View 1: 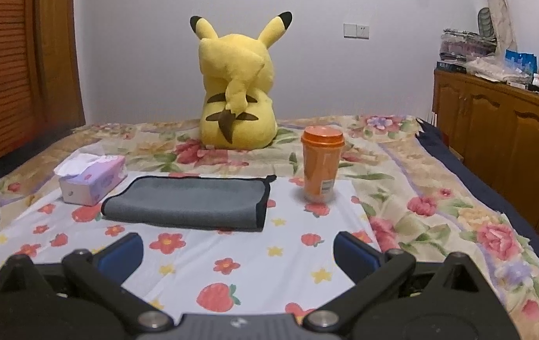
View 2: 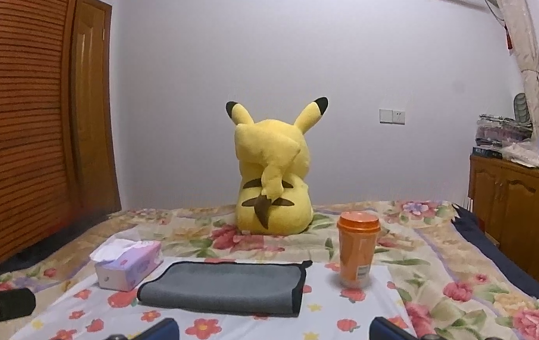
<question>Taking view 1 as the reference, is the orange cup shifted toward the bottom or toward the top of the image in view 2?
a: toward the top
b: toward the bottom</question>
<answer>b</answer>
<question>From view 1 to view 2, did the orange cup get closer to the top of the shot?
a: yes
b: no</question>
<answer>b</answer>
